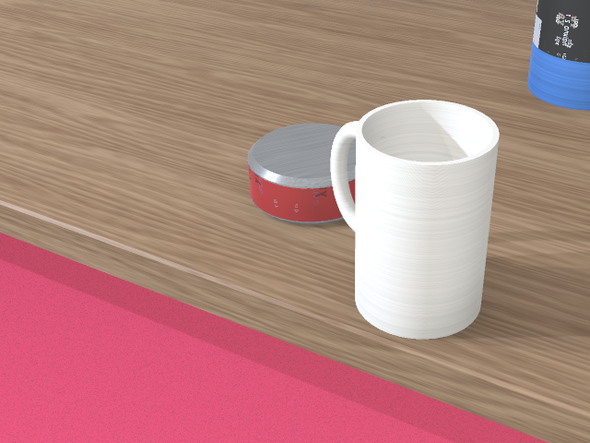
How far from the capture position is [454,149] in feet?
1.542

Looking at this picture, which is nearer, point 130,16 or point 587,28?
point 587,28

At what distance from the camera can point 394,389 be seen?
5.280 feet

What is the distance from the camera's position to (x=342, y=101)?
2.341 feet

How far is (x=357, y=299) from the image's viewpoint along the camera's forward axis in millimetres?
485

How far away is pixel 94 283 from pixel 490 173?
62.73 inches

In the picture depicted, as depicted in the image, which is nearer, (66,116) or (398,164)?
(398,164)

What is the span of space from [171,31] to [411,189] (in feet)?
1.686

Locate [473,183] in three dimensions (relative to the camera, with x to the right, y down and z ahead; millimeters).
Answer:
(86, -19, 417)

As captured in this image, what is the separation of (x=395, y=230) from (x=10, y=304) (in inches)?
62.60

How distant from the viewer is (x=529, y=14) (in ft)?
2.853

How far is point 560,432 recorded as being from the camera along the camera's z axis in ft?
1.409

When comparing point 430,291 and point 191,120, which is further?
point 191,120

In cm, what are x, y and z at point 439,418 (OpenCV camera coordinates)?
(25.9, 35.3, 154.3)

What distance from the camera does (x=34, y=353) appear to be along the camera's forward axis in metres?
1.728

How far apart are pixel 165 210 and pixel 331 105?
0.638ft

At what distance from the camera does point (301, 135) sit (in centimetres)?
59.1

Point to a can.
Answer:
(298, 173)
